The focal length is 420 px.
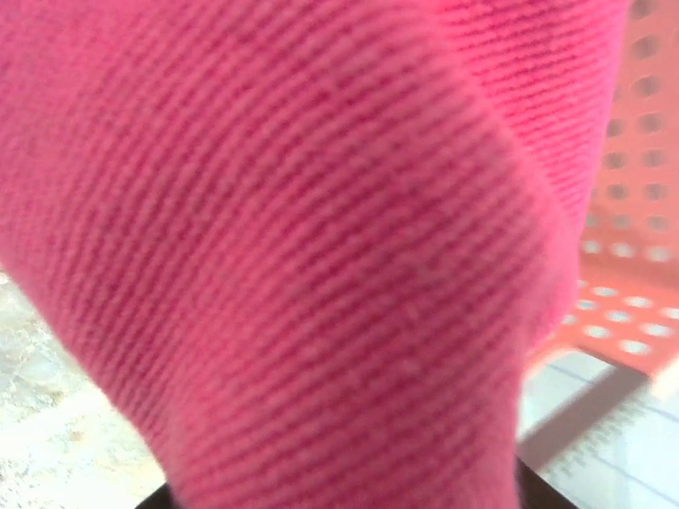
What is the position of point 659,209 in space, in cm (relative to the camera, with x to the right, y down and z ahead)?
(14.6, -2.1, 19.1)

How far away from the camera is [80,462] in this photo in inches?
5.69

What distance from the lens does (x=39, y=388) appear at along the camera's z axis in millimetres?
135

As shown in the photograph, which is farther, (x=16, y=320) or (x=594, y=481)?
(x=594, y=481)

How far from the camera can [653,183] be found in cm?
18.9

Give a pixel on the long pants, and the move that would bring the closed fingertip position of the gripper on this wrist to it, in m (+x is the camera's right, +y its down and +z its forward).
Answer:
(318, 265), offset (-0.005, -0.033, -0.038)

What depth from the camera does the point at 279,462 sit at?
0.182 ft

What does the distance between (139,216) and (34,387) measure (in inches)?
4.40

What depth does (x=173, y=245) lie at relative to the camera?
0.06 metres

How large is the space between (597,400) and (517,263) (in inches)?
5.75

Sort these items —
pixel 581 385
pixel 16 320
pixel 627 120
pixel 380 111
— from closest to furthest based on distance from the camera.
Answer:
pixel 380 111 → pixel 16 320 → pixel 627 120 → pixel 581 385

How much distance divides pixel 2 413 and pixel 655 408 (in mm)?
320

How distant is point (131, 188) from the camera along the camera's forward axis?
0.06m

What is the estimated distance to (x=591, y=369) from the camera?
0.892 ft

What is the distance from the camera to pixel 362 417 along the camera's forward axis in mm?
55

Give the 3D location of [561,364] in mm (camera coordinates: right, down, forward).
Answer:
(151, 75, 288)

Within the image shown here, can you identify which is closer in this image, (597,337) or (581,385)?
(597,337)

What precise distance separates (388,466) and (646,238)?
0.673 feet
